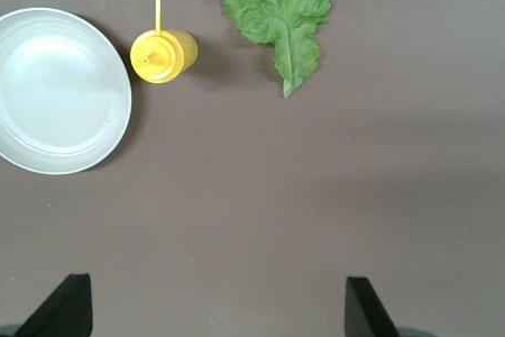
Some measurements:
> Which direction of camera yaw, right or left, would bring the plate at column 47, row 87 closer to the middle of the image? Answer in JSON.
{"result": "left"}
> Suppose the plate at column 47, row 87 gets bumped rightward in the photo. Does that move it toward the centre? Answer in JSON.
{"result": "yes"}
